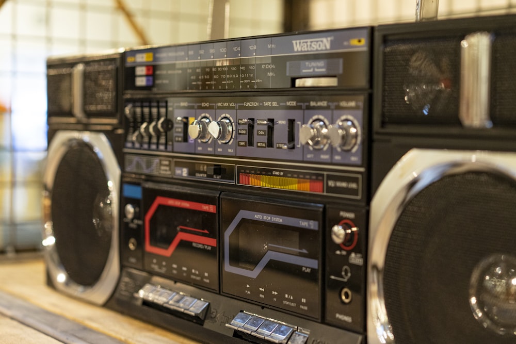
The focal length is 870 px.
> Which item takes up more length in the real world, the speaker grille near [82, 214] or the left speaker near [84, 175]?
left speaker
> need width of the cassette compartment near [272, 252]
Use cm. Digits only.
11.7
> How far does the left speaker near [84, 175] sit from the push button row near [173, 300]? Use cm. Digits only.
21.7
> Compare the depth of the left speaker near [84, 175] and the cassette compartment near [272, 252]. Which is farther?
left speaker
